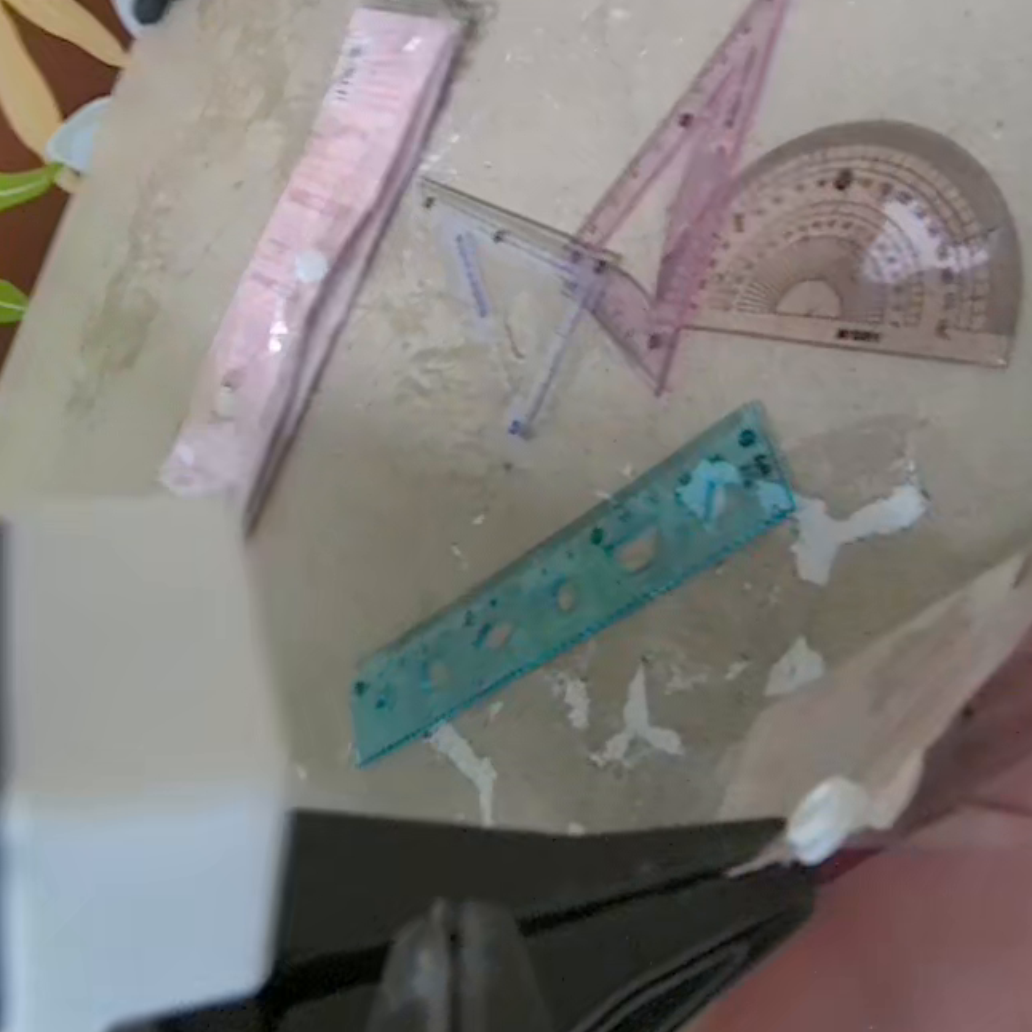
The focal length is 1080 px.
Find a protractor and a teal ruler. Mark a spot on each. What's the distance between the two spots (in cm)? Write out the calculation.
Protractor: at (860, 248), depth ≈ 26.6 cm
Teal ruler: at (658, 535), depth ≈ 28.2 cm
Gap across the image ≈ 8.3 cm
Depth gap = 28.2 - 26.6 = 1.6 cm
Straight-line distance = √(gap across the image² + depth gap²) = √(8.3² + 1.6²) = 8.5 cm
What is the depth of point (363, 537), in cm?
37.0
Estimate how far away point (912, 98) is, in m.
0.271
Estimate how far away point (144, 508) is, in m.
0.094
